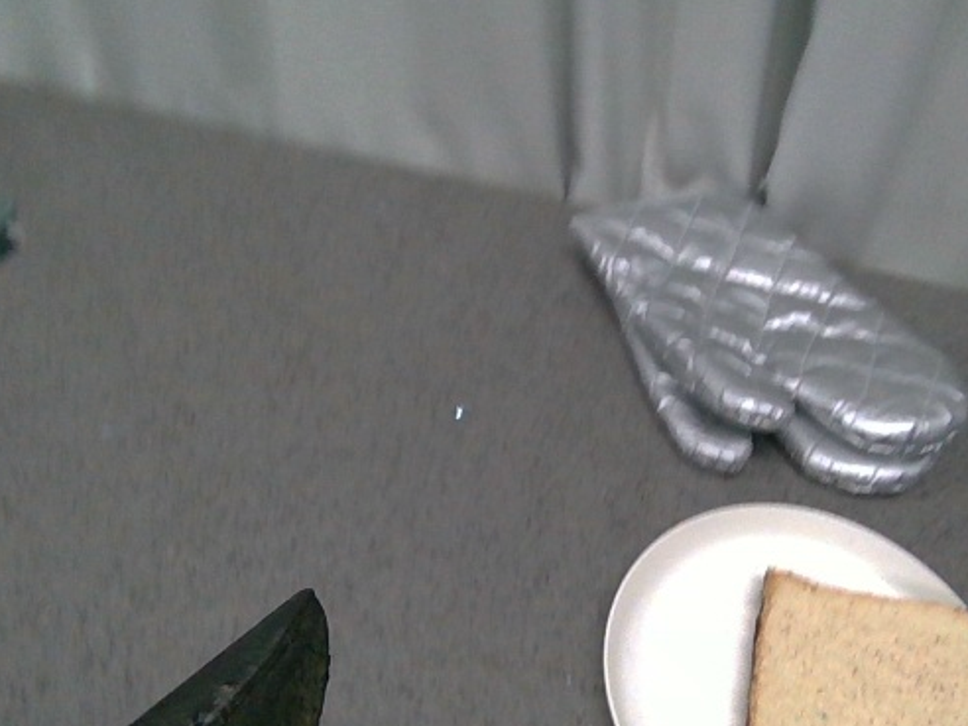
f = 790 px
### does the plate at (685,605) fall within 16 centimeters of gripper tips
No

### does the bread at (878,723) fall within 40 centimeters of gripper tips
Yes

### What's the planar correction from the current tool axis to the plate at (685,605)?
4.5 centimeters to the right; 18.3 centimeters down

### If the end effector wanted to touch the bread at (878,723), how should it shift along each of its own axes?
12.1 centimeters to the right; 19.5 centimeters down; 15.6 centimeters forward

